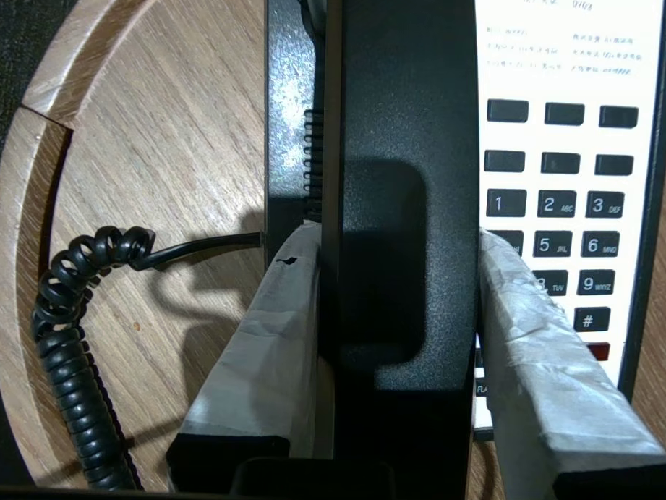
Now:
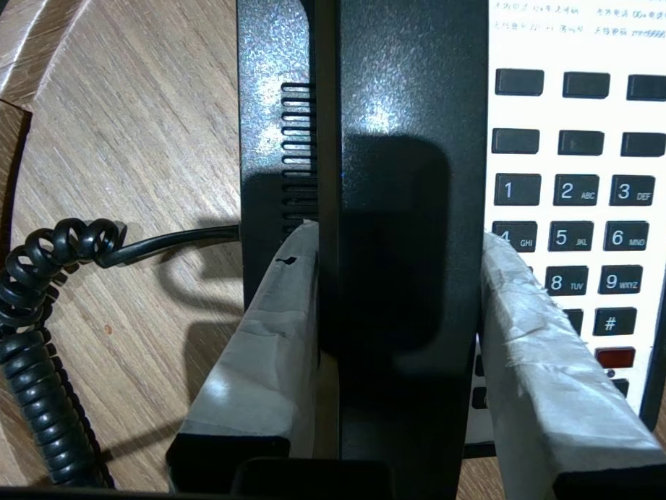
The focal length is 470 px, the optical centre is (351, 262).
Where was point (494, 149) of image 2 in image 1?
[486, 168]
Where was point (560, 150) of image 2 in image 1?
[543, 169]
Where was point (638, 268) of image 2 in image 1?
[611, 272]
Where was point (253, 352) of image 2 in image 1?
on the gripper
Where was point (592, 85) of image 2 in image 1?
[569, 114]
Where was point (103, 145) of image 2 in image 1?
[136, 159]
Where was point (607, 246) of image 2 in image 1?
[584, 253]
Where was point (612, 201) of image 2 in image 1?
[588, 213]
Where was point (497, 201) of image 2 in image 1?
[488, 213]
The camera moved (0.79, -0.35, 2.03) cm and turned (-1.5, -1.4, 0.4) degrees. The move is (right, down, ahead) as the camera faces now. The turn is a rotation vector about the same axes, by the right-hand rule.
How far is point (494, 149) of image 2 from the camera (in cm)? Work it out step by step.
Same point in image 1: (486, 168)
Lens distortion: small
Corrected for the turn = (486, 168) rotated by (1.5, 1.4, -0.4) degrees = (499, 153)
Parallax in x = 499 - 494 = 5 px, too small to triangulate
Depth by eye ≈ 13.1 cm
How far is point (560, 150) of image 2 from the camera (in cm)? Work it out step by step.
Same point in image 1: (543, 169)
Lens distortion: small
Corrected for the turn = (543, 169) rotated by (1.5, 1.4, -0.4) degrees = (557, 154)
Parallax in y = 154 - 150 = 4 px, too small to triangulate
Depth by eye ≈ 13.3 cm
